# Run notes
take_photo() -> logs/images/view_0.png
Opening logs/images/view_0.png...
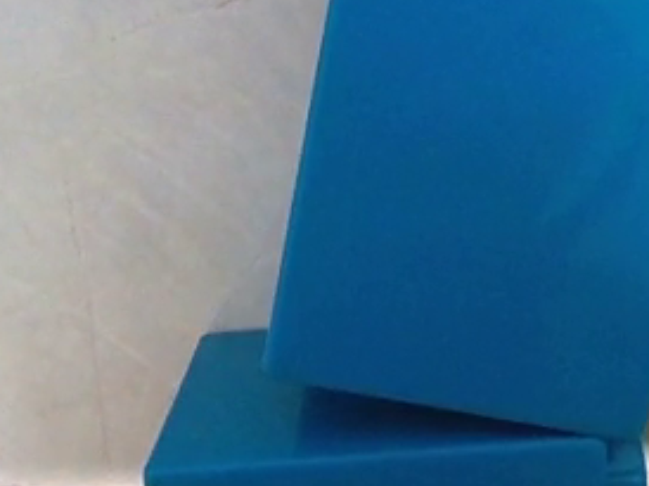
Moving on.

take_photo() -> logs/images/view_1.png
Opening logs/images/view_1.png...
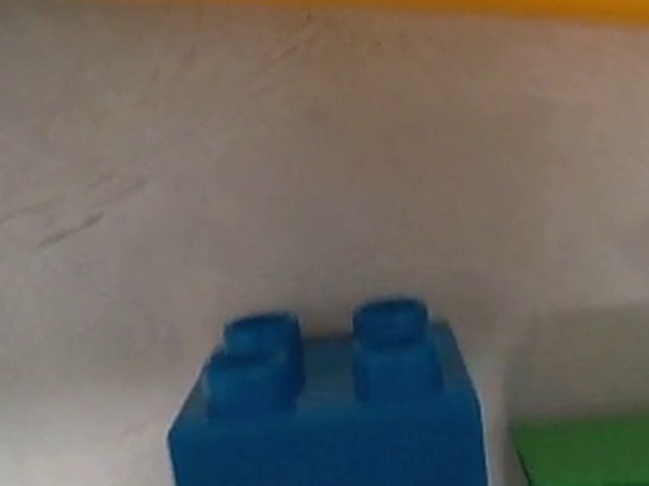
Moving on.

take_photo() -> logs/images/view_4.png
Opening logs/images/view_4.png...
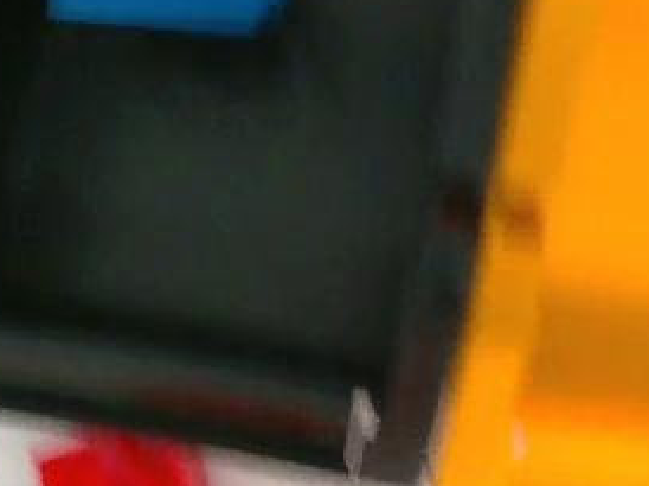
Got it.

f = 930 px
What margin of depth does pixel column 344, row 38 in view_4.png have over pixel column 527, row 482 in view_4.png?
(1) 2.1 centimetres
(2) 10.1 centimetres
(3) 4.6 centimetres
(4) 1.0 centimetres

(3)

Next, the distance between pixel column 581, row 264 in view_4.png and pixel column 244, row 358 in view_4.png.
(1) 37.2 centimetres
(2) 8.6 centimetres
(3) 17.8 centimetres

(2)

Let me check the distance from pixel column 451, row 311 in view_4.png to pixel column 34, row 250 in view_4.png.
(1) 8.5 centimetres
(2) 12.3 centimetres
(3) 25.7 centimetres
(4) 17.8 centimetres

(2)

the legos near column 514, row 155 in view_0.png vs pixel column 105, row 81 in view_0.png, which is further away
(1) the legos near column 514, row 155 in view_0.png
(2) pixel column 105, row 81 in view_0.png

(2)

